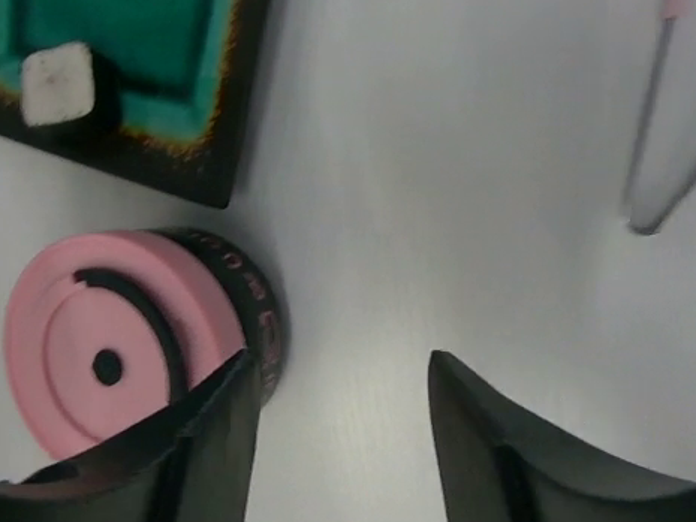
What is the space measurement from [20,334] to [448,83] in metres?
0.230

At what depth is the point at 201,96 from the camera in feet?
0.967

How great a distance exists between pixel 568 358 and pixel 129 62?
264 millimetres

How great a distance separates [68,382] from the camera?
0.888 feet

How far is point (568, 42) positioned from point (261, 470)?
26.7cm

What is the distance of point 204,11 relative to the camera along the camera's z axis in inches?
11.40

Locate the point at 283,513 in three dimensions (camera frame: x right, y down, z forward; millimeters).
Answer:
(-37, 145, 329)

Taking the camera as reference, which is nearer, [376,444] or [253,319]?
[253,319]

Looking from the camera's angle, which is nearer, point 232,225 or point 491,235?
point 491,235

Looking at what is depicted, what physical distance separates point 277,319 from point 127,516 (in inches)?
9.78

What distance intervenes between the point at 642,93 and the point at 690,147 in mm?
30

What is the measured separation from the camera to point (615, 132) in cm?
24.9

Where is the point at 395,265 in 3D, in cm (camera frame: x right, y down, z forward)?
(2.3, 0.2, 28.8)

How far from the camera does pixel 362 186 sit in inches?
11.32

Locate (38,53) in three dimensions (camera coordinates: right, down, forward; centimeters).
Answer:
(-15.5, -10.4, 29.6)

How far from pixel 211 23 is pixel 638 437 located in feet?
0.919

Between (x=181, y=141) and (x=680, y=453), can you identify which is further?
(x=181, y=141)

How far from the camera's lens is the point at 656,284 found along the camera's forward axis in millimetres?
252

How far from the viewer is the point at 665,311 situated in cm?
25.2

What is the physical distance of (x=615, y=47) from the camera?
0.803 ft

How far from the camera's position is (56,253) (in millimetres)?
260
